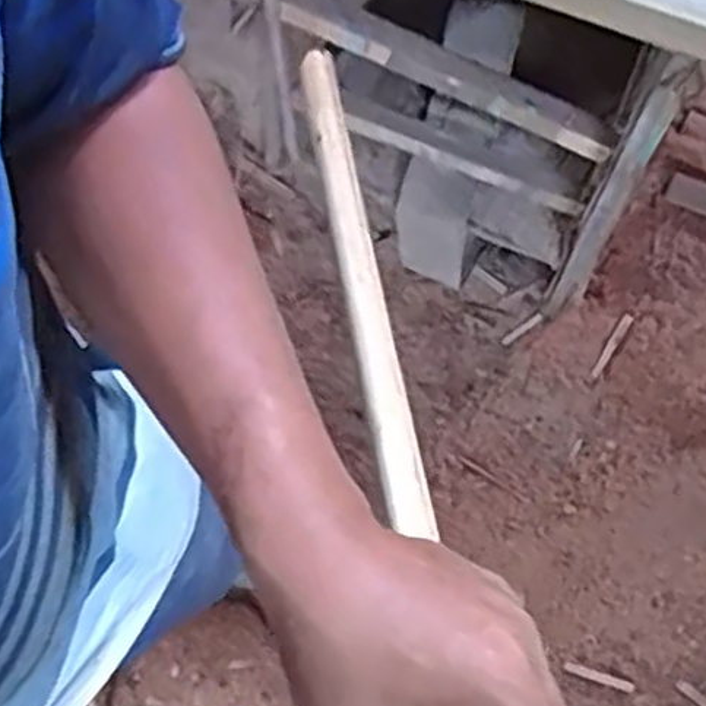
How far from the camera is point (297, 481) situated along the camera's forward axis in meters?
0.39

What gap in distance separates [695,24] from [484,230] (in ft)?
2.13

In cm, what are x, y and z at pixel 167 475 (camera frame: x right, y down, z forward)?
(-12.5, 8.3, 68.2)

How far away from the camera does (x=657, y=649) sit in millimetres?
1449

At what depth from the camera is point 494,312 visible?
1636 mm

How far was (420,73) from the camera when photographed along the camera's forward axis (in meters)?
1.17

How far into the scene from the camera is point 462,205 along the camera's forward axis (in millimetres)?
1427

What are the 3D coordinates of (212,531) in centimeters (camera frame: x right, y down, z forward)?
(-11.1, 14.1, 79.5)

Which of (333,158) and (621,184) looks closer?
(333,158)

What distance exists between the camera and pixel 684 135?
1.66 meters

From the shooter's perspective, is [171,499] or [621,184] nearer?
[171,499]

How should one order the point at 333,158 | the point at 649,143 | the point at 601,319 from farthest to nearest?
the point at 601,319
the point at 649,143
the point at 333,158

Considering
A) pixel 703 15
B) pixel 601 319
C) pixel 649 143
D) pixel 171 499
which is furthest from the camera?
pixel 601 319

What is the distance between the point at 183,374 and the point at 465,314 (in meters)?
1.28

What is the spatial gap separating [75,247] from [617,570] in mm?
1244

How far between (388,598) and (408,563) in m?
0.02

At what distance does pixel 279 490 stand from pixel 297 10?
89.6 cm

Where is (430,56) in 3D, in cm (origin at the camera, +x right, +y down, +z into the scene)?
(8.9, -33.5, 115.7)

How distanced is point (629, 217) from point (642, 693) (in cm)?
74.9

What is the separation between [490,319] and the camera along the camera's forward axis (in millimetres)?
1641

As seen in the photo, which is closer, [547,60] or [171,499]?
[171,499]

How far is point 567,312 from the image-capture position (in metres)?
1.59

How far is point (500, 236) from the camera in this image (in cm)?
145.1
